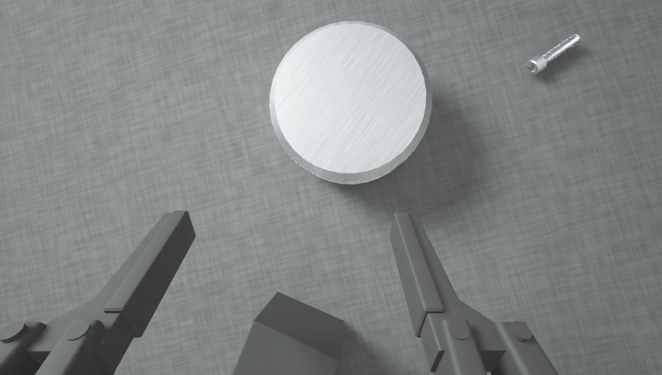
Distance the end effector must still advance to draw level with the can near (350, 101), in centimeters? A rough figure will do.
6
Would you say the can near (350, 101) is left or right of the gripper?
right
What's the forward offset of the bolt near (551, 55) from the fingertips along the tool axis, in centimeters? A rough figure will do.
9
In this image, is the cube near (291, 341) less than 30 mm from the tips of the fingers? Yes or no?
no
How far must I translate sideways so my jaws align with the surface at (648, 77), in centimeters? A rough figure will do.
20 to the right
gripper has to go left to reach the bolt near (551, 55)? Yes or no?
no
